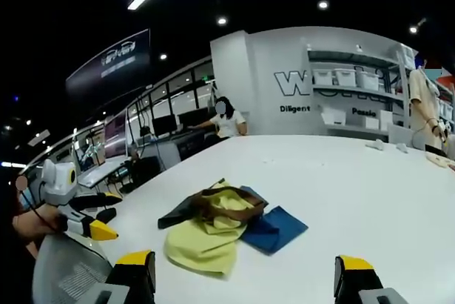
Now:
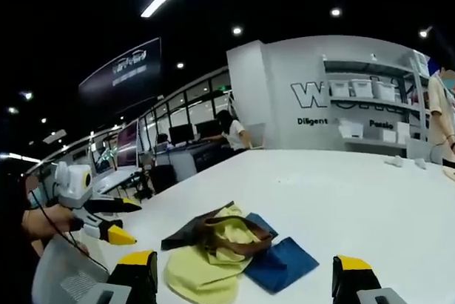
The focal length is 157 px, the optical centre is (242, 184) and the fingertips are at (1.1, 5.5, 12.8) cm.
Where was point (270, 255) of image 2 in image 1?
[263, 221]
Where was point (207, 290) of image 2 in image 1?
[207, 257]
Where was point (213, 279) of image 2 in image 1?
[213, 246]
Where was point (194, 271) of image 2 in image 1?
[194, 240]
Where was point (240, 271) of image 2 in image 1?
[237, 237]
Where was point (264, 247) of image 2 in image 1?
[257, 213]
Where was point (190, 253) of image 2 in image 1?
[188, 226]
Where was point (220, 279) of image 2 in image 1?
[219, 245]
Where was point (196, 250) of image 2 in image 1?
[193, 223]
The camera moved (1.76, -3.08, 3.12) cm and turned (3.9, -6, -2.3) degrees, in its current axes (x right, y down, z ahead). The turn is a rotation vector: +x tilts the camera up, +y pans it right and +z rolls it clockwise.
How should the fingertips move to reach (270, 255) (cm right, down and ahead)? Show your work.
Match in image 1: (263, 221)
Lens distortion: too large to triangulate
Depth: about 25.0 cm
Right of the camera: about 4.8 cm
Down from the camera: about 12.4 cm
From the fingertips = (right, down, depth) - fingertips = (4.8, 12.4, 25.0) - (1.1, 5.5, 12.8) = (3.7, 6.9, 12.2) cm
Is that point where the fingertips would close? no
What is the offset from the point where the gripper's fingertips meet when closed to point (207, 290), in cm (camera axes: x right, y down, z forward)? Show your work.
Match in image 1: (207, 257)
Lens distortion: too large to triangulate
Depth: about 19.8 cm
Right of the camera: about -5.4 cm
Down from the camera: about 16.4 cm
From the fingertips = (right, down, depth) - fingertips = (-5.4, 16.4, 19.8) - (1.1, 5.5, 12.8) = (-6.5, 10.9, 7.0) cm
Is that point where the fingertips would close? no
